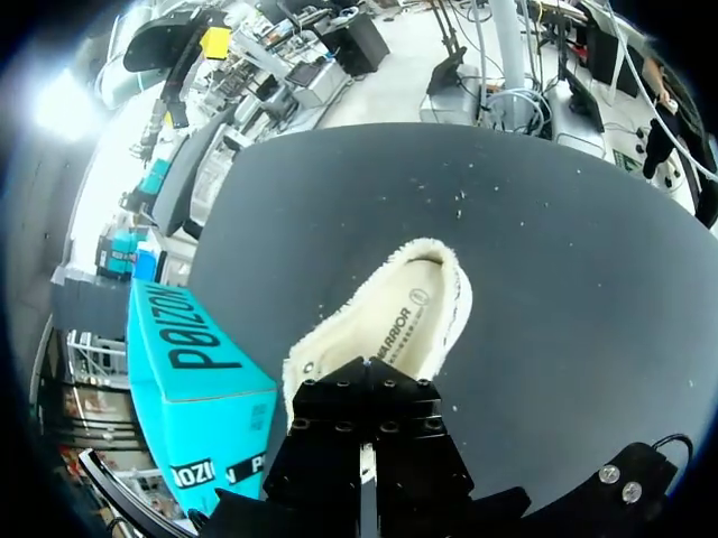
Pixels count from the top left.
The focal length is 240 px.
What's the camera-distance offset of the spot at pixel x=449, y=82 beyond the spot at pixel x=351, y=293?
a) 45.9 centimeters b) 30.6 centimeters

a) 45.9 centimeters

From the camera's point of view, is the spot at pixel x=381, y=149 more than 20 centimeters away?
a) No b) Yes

b) Yes

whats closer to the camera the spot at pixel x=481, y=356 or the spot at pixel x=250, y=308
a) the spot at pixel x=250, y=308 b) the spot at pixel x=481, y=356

b) the spot at pixel x=481, y=356

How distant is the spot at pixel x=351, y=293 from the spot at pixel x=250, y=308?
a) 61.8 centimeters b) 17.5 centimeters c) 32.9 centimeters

b) 17.5 centimeters

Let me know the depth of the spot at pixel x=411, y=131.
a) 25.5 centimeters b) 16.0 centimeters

a) 25.5 centimeters

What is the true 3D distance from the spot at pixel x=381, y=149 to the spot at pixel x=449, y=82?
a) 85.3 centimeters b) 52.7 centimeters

a) 85.3 centimeters

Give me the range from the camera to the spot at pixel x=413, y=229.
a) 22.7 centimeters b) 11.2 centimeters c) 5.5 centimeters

a) 22.7 centimeters

